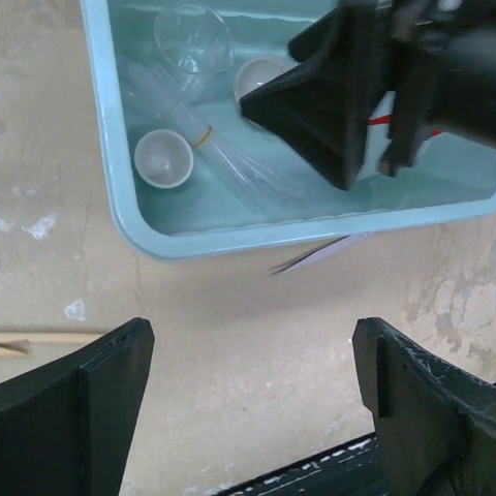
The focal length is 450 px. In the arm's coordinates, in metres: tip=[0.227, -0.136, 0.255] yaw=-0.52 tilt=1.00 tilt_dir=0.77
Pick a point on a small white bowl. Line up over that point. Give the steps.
Small white bowl: pixel (164, 154)
Going straight down, the gripper lands at: (156, 310)
Error right in the image ≈ -0.004 m
Error up in the image ≈ 0.121 m
Image right, in the arm's axes = (cos(yaw), sin(yaw)) = (cos(-0.52), sin(-0.52)) = (0.868, -0.497)
Image up, in the arm's axes = (-sin(yaw), cos(yaw)) = (0.497, 0.868)
Move = error right × image right + error up × image up = -0.004 × (0.868, -0.497) + 0.121 × (0.497, 0.868) = (0.057, 0.107) m
New position = tip + move = (0.227, -0.136) + (0.057, 0.107) = (0.284, -0.029) m
Length of the move = √(0.057² + 0.107²) = 0.121 m
Already lined up (within 0.02 m)? 0.121 ≥ 0.02, so no
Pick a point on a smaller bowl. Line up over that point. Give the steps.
Smaller bowl: pixel (261, 69)
Going straight down, the gripper lands at: (156, 310)
Error right in the image ≈ 0.080 m
Error up in the image ≈ 0.215 m
Image right, in the arm's axes = (cos(yaw), sin(yaw)) = (cos(-0.52), sin(-0.52)) = (0.868, -0.497)
Image up, in the arm's axes = (-sin(yaw), cos(yaw)) = (0.497, 0.868)
Move = error right × image right + error up × image up = 0.080 × (0.868, -0.497) + 0.215 × (0.497, 0.868) = (0.176, 0.147) m
New position = tip + move = (0.227, -0.136) + (0.176, 0.147) = (0.403, 0.011) m
Length of the move = √(0.176² + 0.147²) = 0.229 m
Already lined up (within 0.02 m)? 0.229 ≥ 0.02, so no
